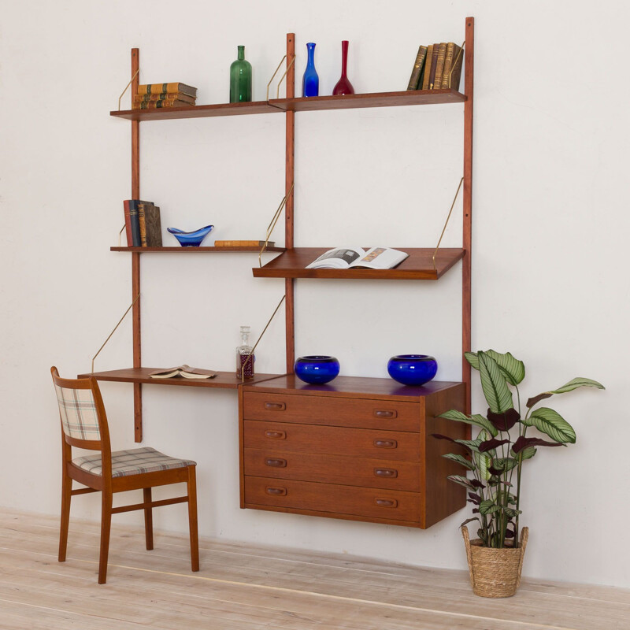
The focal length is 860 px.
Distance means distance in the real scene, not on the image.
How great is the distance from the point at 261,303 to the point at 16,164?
1648 mm

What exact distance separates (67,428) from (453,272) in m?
1.77

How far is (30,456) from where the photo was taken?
183 inches

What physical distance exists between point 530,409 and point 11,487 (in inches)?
112

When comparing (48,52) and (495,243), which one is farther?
(48,52)

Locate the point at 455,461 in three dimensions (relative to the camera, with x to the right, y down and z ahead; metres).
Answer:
(0.57, 0.59, 3.48)

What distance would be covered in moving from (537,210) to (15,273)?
277 centimetres

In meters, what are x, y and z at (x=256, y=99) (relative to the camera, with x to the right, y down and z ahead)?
(-0.27, -1.00, 4.00)

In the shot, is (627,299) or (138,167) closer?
(627,299)

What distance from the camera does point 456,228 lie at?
3.65 metres

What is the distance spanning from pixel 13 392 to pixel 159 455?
1321 mm

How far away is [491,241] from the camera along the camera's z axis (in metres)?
3.60

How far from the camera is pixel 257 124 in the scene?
4.01m

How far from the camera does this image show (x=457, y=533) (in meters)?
3.69

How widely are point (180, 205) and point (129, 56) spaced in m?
0.80

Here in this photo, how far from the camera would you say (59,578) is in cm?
360

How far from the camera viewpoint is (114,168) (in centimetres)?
436

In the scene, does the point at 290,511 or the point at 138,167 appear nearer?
the point at 290,511

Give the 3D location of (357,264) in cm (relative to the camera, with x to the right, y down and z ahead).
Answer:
(17, -20, 350)

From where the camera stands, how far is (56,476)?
15.0 ft

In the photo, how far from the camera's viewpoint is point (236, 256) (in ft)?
13.4
